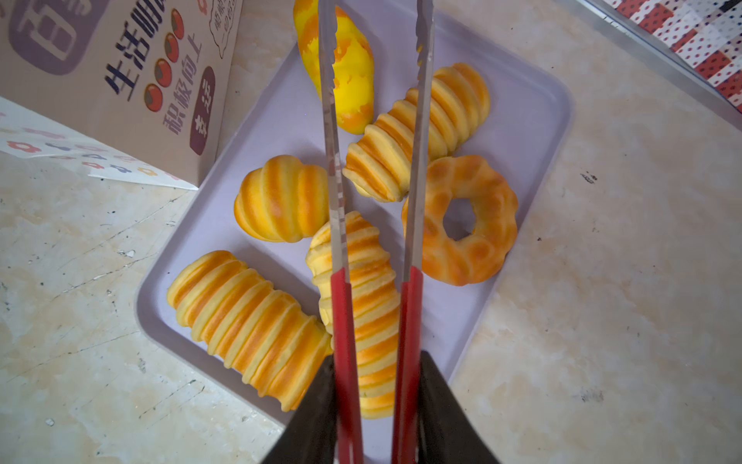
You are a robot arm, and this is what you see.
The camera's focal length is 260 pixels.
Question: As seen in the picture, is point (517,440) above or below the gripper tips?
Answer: below

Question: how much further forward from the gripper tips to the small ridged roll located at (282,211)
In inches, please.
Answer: around 4.7 inches

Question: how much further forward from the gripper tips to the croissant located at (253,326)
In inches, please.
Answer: around 3.1 inches

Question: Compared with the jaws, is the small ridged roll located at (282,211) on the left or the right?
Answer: left

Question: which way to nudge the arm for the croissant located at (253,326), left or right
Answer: left

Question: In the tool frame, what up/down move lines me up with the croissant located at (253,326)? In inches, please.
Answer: down: 2.3 inches

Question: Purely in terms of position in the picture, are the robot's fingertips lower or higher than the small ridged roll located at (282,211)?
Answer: lower

